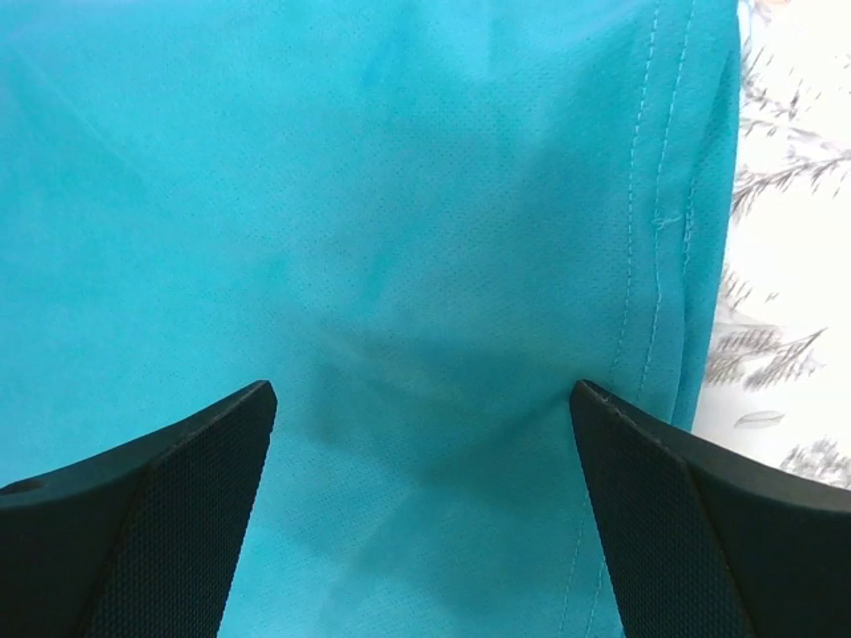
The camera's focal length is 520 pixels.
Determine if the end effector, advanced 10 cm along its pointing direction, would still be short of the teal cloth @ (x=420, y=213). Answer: No
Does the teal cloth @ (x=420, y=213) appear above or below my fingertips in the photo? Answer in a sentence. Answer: The teal cloth @ (x=420, y=213) appears above the fingertips in the photo.
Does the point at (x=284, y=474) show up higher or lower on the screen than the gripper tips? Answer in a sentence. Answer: In the image, the point at (x=284, y=474) appears lower than the gripper tips.
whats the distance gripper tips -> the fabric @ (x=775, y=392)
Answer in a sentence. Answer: The distance from the fingertips to the fabric @ (x=775, y=392) is 10 cm.
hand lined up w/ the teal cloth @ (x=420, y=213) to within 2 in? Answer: Yes
